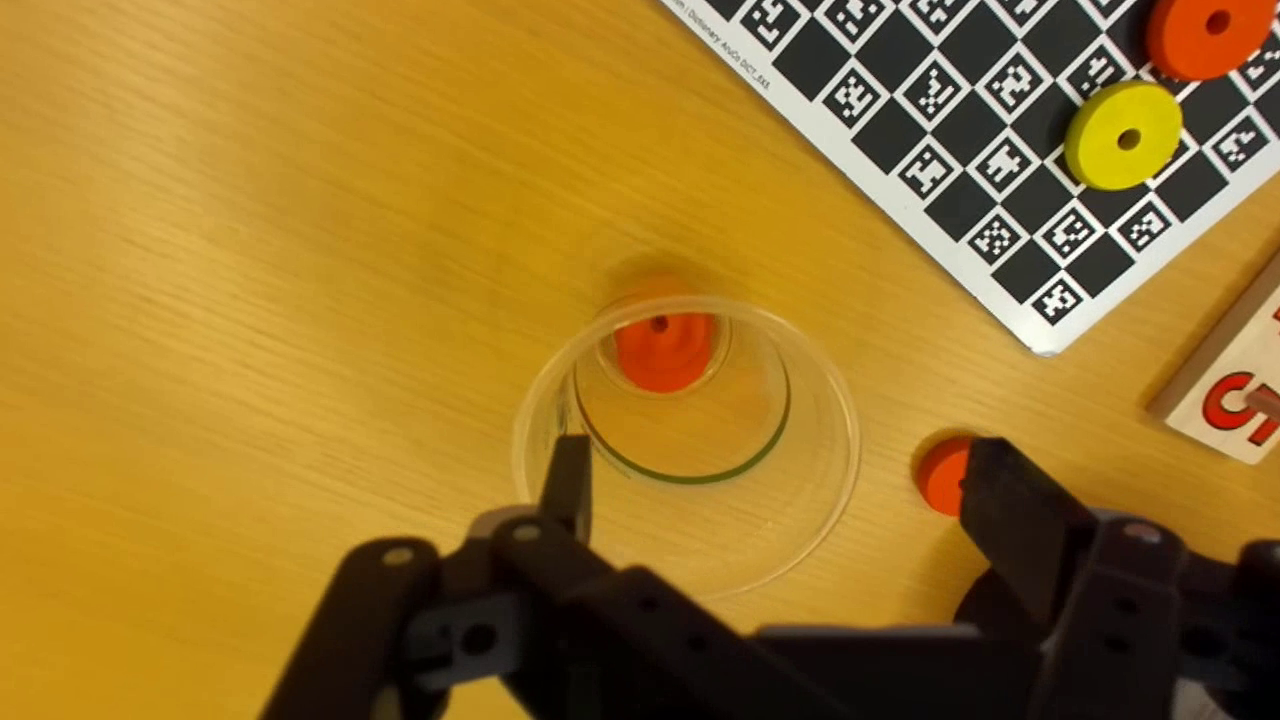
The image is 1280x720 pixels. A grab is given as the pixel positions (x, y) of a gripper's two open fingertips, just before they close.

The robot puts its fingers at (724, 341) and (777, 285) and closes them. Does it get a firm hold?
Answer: Yes

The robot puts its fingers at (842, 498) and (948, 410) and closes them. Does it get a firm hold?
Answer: No

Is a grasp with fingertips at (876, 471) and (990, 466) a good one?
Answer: Yes

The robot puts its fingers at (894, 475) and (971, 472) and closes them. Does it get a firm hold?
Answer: Yes

